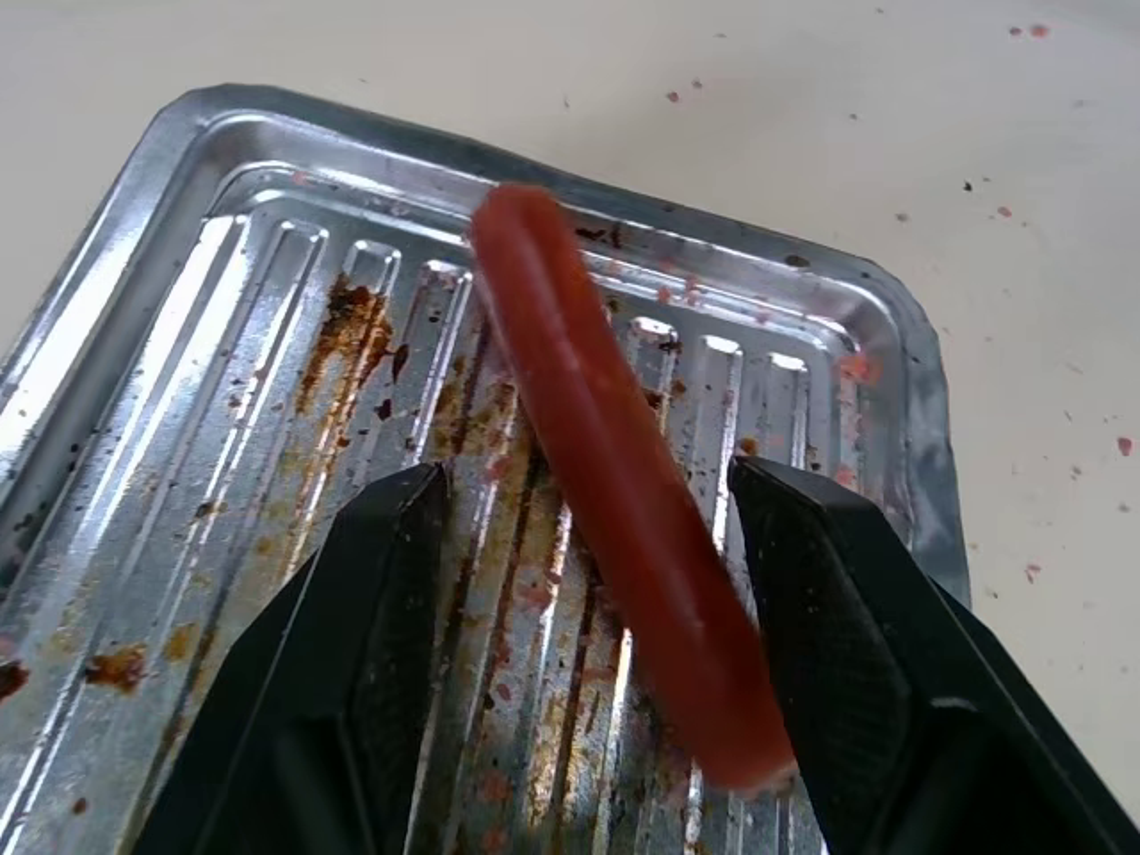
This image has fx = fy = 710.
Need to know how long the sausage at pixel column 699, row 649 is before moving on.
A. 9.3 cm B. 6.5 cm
A
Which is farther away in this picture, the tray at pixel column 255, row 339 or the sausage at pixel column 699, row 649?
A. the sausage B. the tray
B
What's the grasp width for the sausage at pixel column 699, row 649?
1.6 cm
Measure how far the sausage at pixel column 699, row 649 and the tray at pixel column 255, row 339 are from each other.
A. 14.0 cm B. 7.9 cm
B
